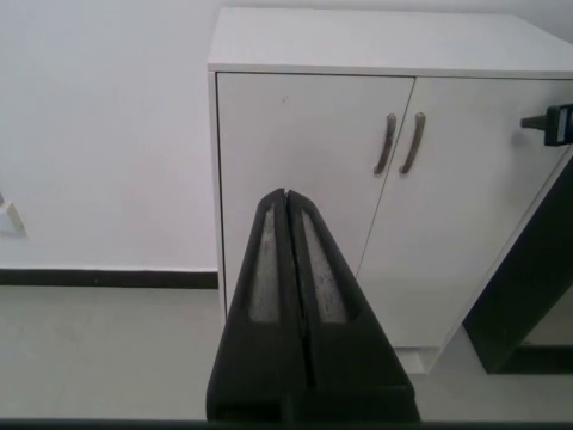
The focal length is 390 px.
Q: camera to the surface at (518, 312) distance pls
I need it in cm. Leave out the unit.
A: 89.0
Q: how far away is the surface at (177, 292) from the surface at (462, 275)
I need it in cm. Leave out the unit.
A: 73.8
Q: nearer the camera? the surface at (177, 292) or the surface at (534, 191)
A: surface at (534, 191)
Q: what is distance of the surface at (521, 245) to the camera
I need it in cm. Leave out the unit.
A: 88.5
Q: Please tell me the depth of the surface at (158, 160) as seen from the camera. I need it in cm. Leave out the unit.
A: 84.0
